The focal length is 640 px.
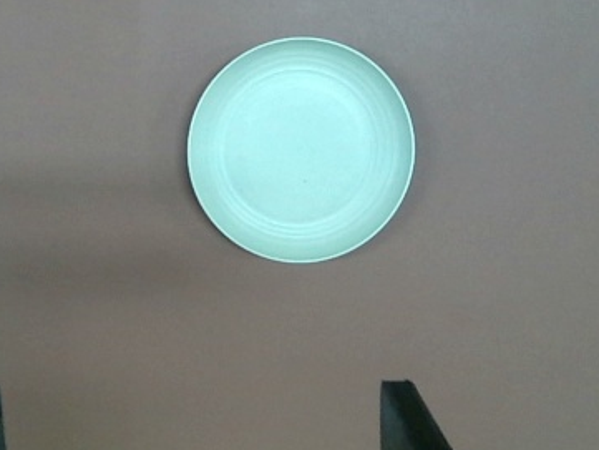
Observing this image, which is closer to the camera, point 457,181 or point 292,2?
point 292,2

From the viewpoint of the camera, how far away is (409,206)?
2.236 ft

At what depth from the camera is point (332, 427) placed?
73.0 cm

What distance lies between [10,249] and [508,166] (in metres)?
0.526

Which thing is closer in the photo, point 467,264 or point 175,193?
point 175,193

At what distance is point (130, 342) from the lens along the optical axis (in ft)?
2.261

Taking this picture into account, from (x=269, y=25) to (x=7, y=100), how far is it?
0.278 m

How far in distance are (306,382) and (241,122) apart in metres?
0.290

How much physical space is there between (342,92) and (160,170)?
202mm

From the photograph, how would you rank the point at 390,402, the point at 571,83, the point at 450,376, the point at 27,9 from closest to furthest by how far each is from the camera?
the point at 390,402, the point at 27,9, the point at 571,83, the point at 450,376

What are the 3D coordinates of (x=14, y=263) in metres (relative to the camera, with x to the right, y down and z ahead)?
(-0.302, 0.041, 0.659)

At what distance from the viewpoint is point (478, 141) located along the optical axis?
672mm

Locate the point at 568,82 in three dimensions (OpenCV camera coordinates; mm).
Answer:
(271, -146, 666)

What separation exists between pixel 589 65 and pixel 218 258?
0.426 metres

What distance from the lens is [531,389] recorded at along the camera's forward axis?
29.09 inches

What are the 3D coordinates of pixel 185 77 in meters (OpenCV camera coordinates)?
(-0.116, -0.149, 0.631)

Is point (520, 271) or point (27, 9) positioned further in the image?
point (520, 271)

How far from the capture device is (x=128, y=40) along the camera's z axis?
24.33 inches

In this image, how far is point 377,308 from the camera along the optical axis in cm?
70.3

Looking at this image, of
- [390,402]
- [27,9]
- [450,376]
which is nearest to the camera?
[390,402]

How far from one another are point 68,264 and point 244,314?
0.193 meters

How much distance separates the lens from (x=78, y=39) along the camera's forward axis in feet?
2.012

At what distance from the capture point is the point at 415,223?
2.251 feet
